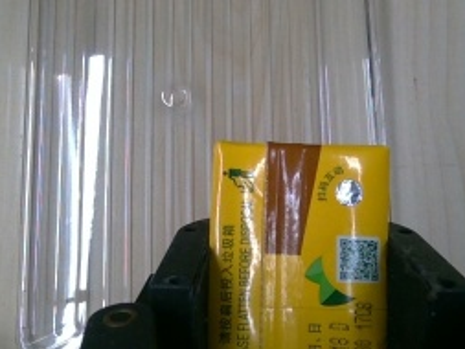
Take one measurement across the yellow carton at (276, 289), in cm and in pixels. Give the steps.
Physical size ≈ 3.2 cm
Endpoints: (209, 289), (384, 290)
Size in pixels = √((384 - 209)² + (290 - 289)²) = 175 px
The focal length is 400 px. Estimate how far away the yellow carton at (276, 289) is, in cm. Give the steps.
Depth = focal length × physical size / size in pixels = 400 × 3.2 / 175 = 7.3 cm
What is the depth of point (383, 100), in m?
0.211
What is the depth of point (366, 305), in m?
0.071
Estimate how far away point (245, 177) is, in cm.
7.2
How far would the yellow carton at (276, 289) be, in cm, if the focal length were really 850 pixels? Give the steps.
Depth = focal length × physical size / size in pixels = 850 × 3.2 / 175 = 15.5 cm
